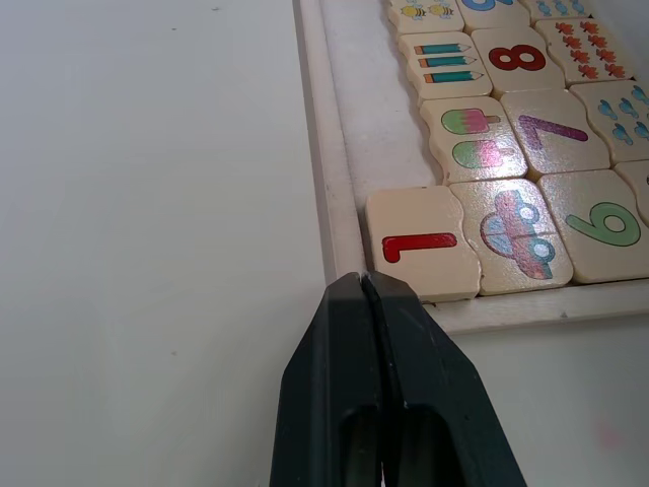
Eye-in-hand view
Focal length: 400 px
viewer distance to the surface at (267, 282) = 111 mm
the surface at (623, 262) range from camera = 111 mm
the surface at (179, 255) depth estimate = 114 mm
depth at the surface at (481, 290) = 107 mm
